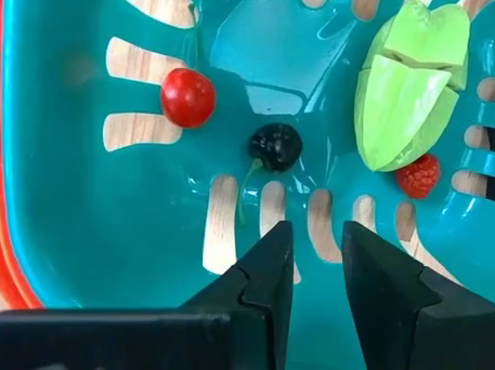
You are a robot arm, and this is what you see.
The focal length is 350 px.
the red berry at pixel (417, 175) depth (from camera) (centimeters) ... 18
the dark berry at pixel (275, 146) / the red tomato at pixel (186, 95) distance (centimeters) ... 4
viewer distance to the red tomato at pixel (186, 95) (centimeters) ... 15
